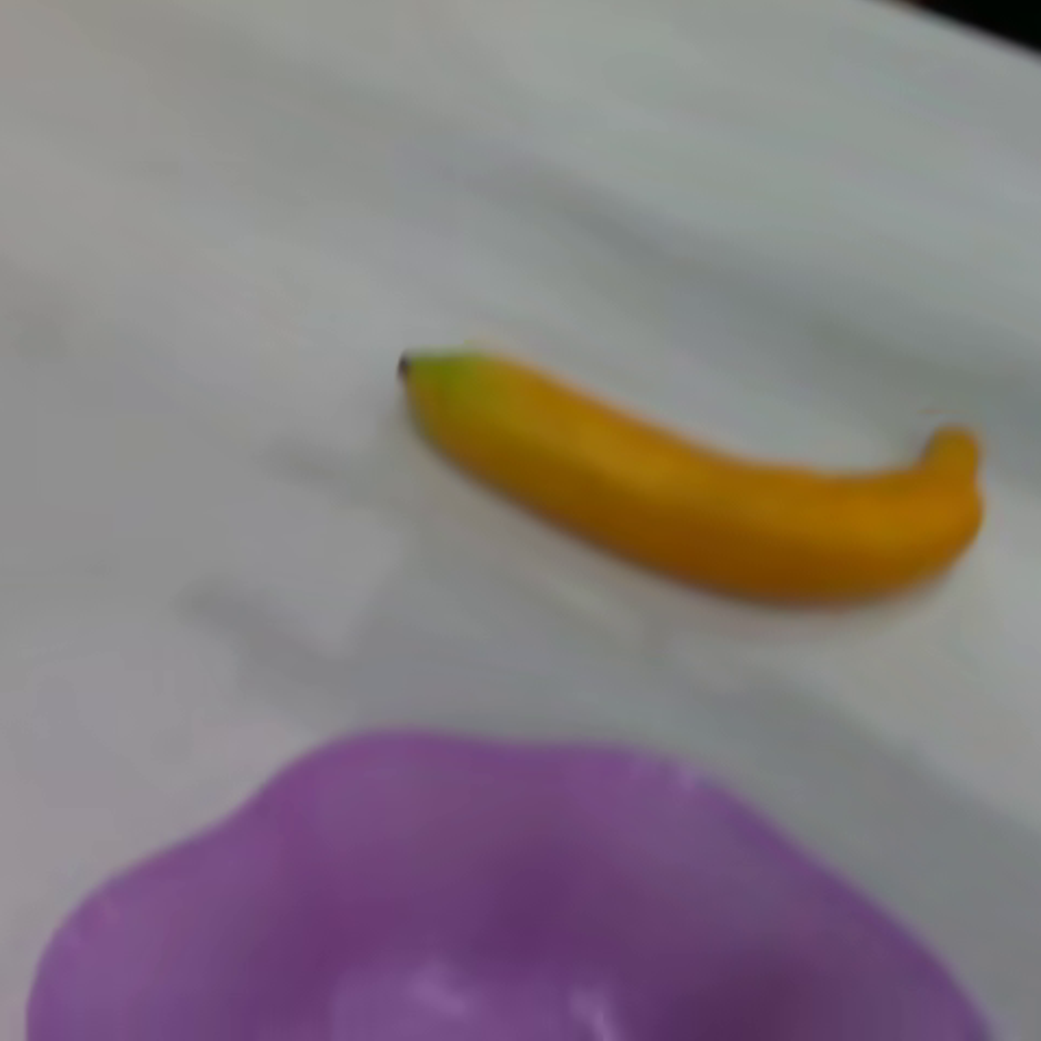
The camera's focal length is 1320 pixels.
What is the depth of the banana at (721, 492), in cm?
39.3
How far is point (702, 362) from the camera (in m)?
0.46
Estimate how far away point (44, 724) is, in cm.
35.3
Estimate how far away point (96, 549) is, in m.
0.39
